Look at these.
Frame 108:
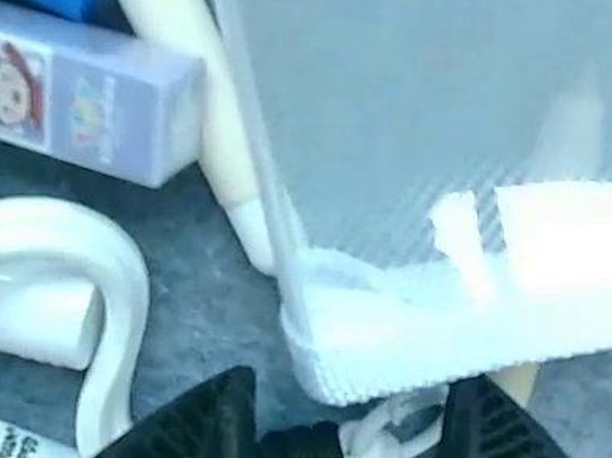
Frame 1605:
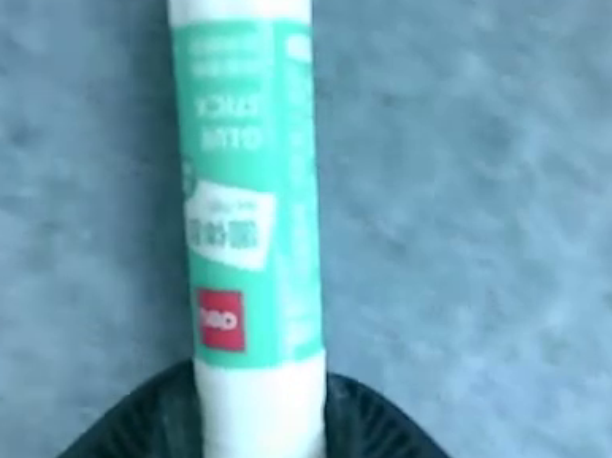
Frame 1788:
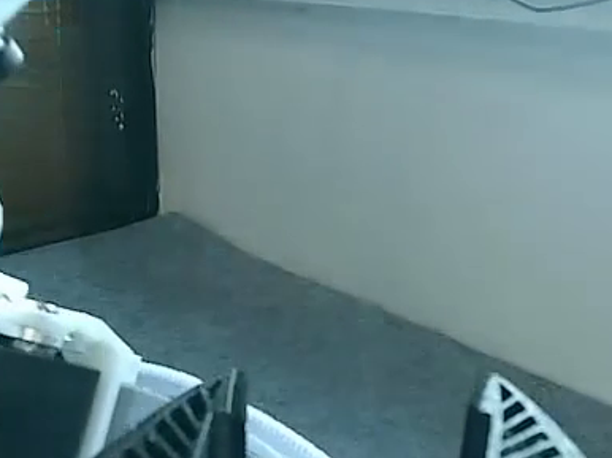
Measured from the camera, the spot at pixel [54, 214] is 73.6 cm away.
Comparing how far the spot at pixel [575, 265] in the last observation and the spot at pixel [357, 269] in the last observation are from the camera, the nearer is the spot at pixel [575, 265] in the last observation.
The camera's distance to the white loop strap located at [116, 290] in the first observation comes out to 12.6 cm.
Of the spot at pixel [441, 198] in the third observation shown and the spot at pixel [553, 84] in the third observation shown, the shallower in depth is the spot at pixel [553, 84] in the third observation shown.
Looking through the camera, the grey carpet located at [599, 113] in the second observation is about 12.4 cm away.
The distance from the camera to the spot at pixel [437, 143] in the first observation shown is 12.4 cm.
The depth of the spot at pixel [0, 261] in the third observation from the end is 12.1 cm.
